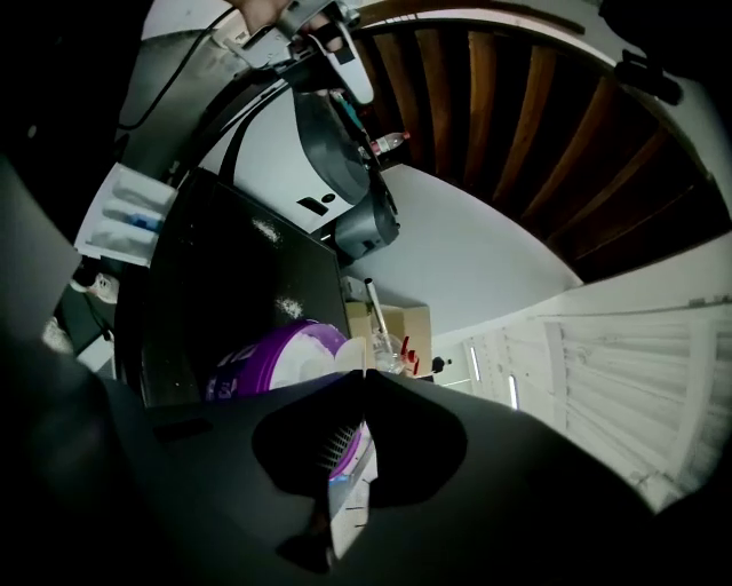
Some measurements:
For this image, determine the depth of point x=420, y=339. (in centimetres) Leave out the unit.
129.1
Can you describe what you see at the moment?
I see a wide, tilted view of an indoor space with a dark surface holding a purple and white container and a grey and white machine, a cardboard box nearby, wooden stairs, and a person's hand at the top.
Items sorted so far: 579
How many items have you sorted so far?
I have sorted 579 items so far.
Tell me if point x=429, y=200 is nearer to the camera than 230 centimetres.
yep
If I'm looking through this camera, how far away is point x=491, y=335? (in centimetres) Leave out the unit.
331.7
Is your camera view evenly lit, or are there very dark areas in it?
The lighting is uneven, with large areas of the view in deep shadow.
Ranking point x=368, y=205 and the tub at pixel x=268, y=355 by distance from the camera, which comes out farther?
point x=368, y=205
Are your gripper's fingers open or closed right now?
They look closed or nearly closed.
